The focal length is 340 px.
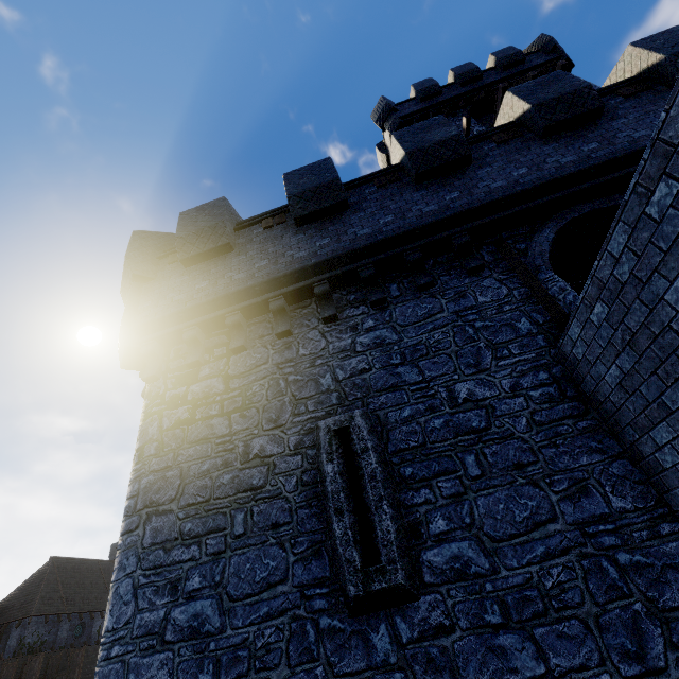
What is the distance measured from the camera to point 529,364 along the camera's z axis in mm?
5328

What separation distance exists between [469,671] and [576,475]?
99.7 inches

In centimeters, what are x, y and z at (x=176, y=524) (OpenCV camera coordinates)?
(-255, 290, 531)

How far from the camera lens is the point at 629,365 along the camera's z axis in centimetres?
379

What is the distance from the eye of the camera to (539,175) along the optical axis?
7090 millimetres

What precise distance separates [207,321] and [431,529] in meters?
5.77

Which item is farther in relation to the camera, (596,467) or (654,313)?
(596,467)

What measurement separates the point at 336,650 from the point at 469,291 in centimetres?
575

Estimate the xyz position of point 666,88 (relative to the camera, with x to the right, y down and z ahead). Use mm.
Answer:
(7400, -5673, 7676)

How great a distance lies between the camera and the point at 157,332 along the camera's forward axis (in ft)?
24.5

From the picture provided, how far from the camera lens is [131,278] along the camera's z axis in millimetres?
8445

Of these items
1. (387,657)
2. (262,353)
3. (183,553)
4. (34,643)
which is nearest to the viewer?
(387,657)

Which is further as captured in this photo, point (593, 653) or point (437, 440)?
point (437, 440)

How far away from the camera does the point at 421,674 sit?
367cm

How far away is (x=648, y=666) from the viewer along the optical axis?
10.8 ft

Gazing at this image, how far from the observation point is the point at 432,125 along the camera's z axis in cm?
838

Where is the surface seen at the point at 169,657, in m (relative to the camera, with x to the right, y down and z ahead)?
(-2.18, 4.07, 4.34)

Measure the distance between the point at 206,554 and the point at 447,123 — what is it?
1009cm

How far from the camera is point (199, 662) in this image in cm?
423

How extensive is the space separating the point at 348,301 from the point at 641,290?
469 cm

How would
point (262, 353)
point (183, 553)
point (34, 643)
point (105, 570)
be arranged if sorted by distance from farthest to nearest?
1. point (105, 570)
2. point (34, 643)
3. point (262, 353)
4. point (183, 553)

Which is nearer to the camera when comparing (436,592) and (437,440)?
(436,592)

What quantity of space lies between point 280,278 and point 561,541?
631cm
